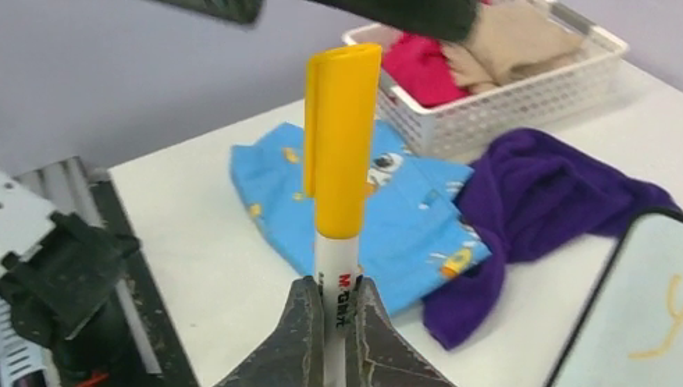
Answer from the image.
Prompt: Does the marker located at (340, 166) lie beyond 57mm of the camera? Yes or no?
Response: yes

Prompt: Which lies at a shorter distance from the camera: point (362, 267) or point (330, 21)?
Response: point (362, 267)

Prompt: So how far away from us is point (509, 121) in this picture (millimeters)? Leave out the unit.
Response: 716

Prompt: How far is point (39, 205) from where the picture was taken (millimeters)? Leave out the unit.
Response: 448

